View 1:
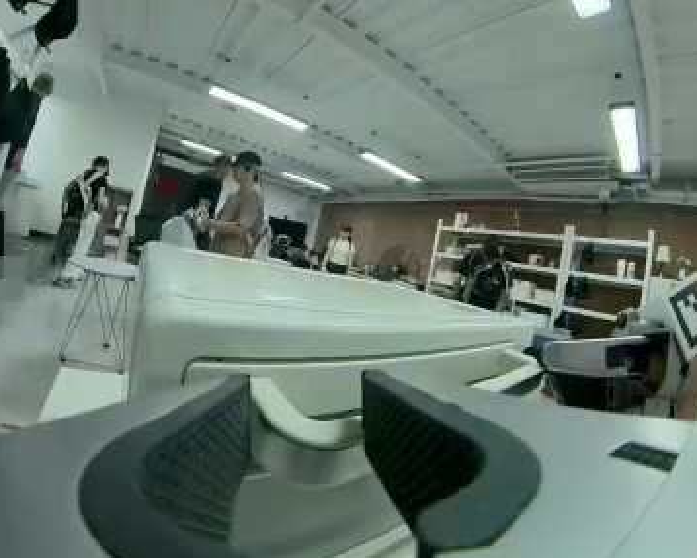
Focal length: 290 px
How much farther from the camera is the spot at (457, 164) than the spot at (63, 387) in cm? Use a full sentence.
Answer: The spot at (457, 164) sits deeper in the scene than the spot at (63, 387), by 408 cm.
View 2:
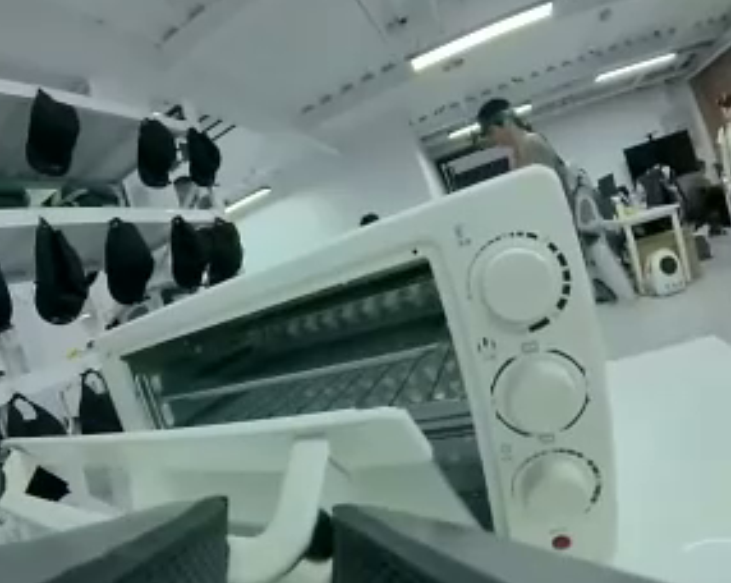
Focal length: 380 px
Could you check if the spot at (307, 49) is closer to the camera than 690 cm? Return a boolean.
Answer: true
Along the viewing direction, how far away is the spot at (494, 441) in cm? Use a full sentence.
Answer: The spot at (494, 441) is at a depth of 22 cm.
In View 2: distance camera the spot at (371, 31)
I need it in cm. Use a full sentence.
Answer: Relative to the camera, the spot at (371, 31) sits at a depth of 294 cm.
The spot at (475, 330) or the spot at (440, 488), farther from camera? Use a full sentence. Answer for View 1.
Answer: Measured from the camera, the farther of the spot at (475, 330) and the spot at (440, 488) is the spot at (475, 330).
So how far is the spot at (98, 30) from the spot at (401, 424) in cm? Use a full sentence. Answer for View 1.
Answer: The segment joining the spot at (98, 30) and the spot at (401, 424) has a length of 380 cm.
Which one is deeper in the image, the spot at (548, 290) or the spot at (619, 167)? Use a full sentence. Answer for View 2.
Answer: As for the spot at (619, 167) and the spot at (548, 290), the farther away is the spot at (619, 167).
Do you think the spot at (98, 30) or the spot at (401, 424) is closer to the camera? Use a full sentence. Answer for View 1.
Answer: Weighing the spot at (98, 30) against the spot at (401, 424) for camera distance, the nearer is the spot at (401, 424).
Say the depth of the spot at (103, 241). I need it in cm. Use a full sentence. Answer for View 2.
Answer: The z-distance from the camera to the spot at (103, 241) is 108 cm.
